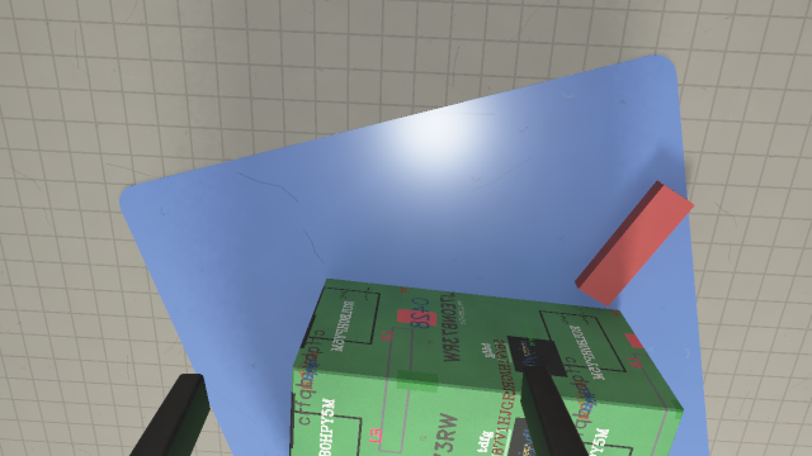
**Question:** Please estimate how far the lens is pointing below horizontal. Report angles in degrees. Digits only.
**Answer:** 69

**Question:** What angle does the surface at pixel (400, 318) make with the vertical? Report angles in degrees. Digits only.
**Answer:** 0

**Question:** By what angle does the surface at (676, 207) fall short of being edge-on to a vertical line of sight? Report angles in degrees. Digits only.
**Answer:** 90

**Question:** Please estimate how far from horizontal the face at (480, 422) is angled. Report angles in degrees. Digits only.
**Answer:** 0

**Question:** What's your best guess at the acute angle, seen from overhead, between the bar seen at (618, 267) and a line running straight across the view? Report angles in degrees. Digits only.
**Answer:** 59

